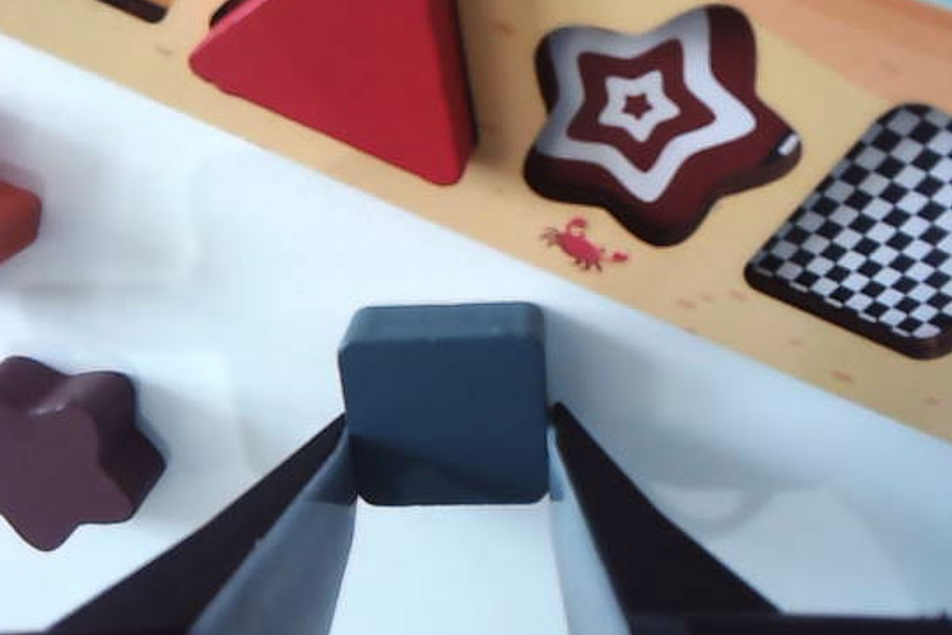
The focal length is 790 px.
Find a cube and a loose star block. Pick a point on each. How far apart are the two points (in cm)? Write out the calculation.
Cube: at (447, 396), depth ~ 11.9 cm
Loose star block: at (49, 442), depth ~ 12.7 cm
Gap across the image ~ 6.5 cm
Depth gap = 12.7 - 11.9 = 0.8 cm
Distance = sqrt(gap across the image**2 + depth gap**2) = sqrt(6.5**2 + 0.8**2) = 6.5 cm
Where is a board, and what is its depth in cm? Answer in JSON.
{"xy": [506, 138], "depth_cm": 10.2}
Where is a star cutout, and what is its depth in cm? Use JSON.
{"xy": [654, 114], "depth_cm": 10.0}
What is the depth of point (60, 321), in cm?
13.1
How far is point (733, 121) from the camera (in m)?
0.10
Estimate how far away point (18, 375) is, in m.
0.13
